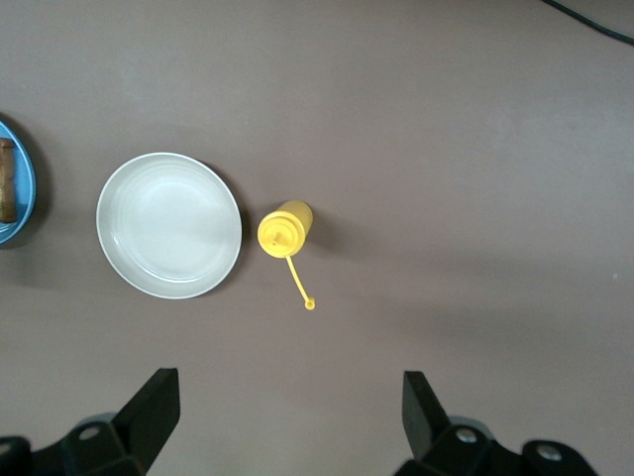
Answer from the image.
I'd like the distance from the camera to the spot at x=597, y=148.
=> 48.1cm
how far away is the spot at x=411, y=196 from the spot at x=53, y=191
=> 49.6cm
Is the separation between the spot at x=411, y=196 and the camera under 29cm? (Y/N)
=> N
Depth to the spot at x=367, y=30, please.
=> 46.8cm
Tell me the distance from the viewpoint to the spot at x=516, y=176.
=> 49.4cm
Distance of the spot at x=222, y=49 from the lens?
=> 48.2cm
